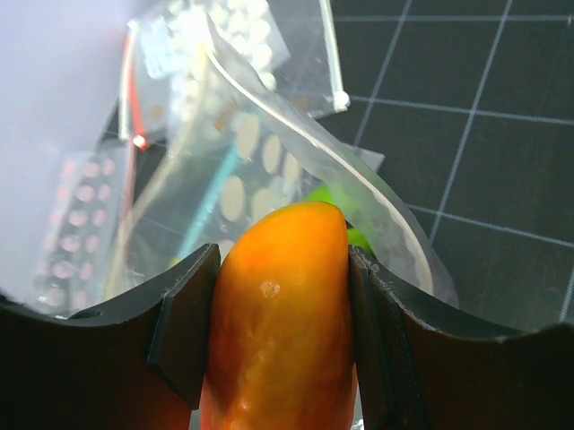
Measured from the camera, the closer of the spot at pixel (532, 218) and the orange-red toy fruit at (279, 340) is the orange-red toy fruit at (279, 340).
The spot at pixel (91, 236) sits 0.511 m from the camera.
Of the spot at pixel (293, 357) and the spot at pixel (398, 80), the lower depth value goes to the spot at pixel (293, 357).
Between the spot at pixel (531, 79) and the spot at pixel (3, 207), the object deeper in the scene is the spot at pixel (3, 207).
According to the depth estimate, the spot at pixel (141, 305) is 0.082 m from the camera.
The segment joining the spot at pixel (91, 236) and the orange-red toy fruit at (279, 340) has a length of 0.499 m.
